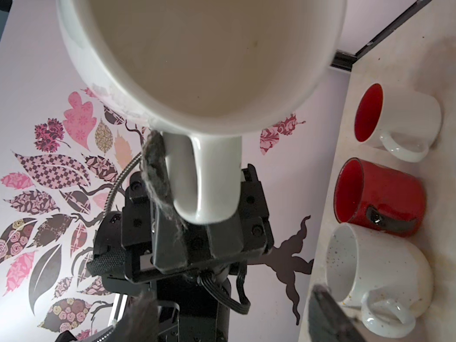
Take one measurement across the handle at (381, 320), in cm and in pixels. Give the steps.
Real span ≈ 4.2 cm
Edge pixels: (373, 332), (396, 301)
Span in the image = √((396 - 373)² + (332 - 301)²) = 39 px
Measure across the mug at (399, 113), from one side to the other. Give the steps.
Real span ≈ 8.2 cm
Edge pixels: (388, 150), (408, 89)
Span in the image = √((408 - 388)² + (150 - 89)²) = 64 px
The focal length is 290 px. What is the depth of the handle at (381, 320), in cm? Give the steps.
Distance = focal length × real span / span in the image = 290 × 4.2 / 39 = 31.2 cm
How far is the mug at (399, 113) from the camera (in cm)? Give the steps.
Distance = focal length × real span / span in the image = 290 × 8.2 / 64 = 37.2 cm
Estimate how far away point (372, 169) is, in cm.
38.2
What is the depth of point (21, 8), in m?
0.792
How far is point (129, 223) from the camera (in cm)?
21.0
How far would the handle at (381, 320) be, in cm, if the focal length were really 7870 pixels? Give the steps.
Distance = focal length × real span / span in the image = 7870 × 4.2 / 39 = 847.5 cm
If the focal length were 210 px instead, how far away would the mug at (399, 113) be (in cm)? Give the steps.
Distance = focal length × real span / span in the image = 210 × 8.2 / 64 = 26.9 cm
